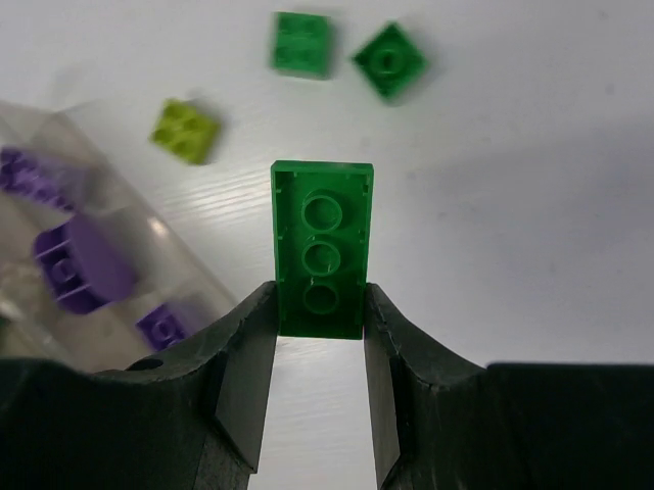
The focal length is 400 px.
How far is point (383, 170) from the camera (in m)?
0.251
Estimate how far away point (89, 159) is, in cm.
28.0
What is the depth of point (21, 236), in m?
0.299
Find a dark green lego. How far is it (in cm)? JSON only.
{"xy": [389, 61], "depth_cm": 22.3}
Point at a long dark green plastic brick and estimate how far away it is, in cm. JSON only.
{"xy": [321, 198], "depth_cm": 12.9}
